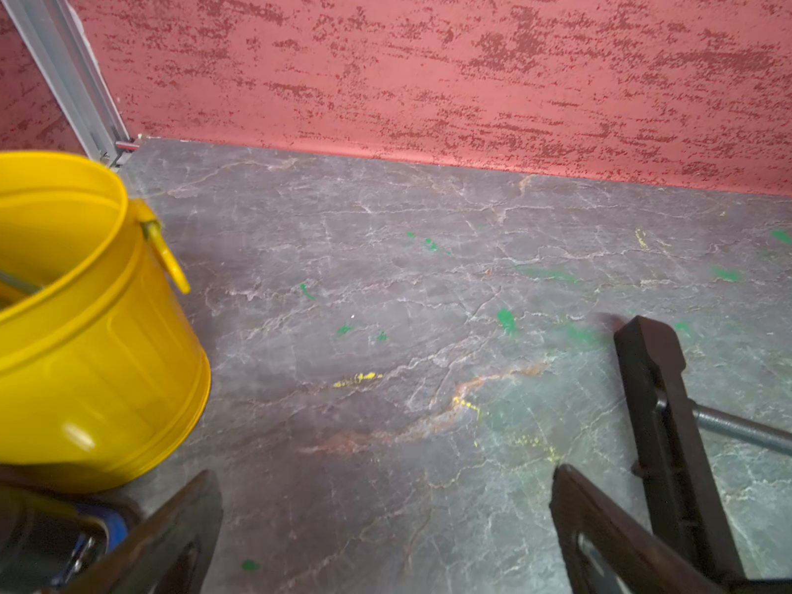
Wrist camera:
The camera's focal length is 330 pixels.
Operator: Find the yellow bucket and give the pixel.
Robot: 69,359
